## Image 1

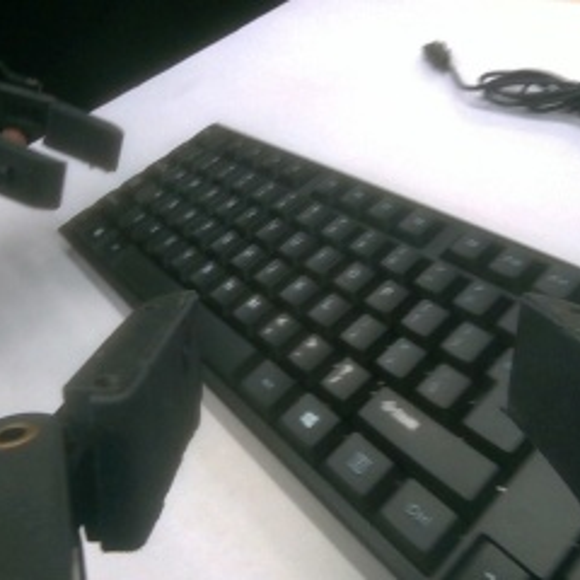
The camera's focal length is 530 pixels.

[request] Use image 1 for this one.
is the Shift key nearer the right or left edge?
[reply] right
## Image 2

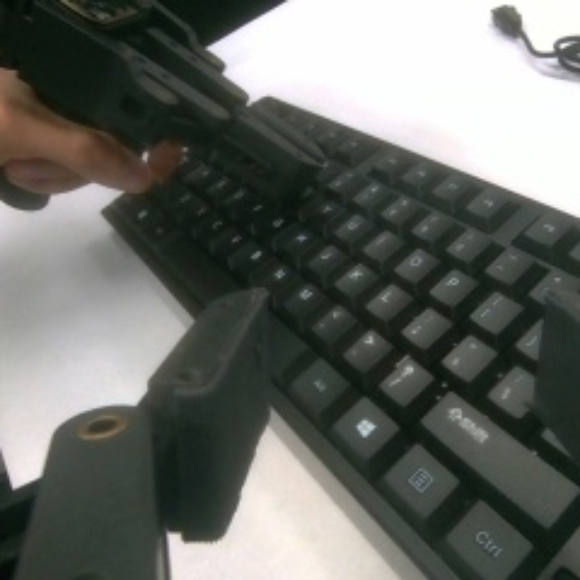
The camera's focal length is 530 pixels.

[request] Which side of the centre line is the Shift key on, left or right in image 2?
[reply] right
